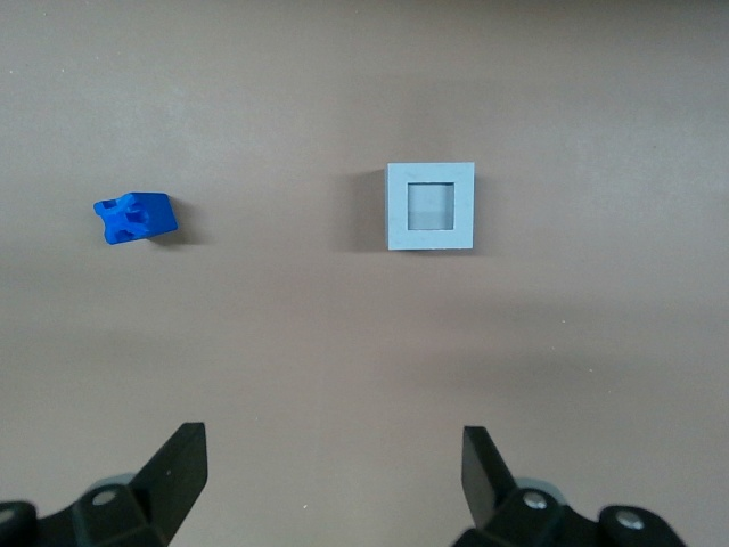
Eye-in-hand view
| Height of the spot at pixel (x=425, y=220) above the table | 0.065 m |
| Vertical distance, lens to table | 0.545 m |
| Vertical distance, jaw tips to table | 0.401 m |
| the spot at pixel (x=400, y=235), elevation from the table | 0.077 m |
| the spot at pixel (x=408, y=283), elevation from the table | 0.000 m |
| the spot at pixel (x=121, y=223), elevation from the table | 0.085 m |
